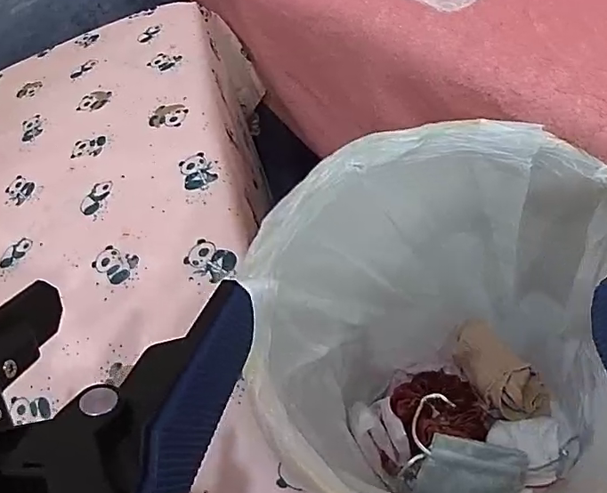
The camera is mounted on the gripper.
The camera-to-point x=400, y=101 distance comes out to 405 millimetres.
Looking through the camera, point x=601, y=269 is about 307 millimetres away.
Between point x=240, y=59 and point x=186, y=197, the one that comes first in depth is point x=186, y=197.
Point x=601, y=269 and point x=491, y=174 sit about 93 millimetres from each other.
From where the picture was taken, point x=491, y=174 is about 335 millimetres away.
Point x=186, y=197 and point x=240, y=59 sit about 322 millimetres from each other.
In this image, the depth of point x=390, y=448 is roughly 384 millimetres.
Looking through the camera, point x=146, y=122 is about 434 millimetres away.
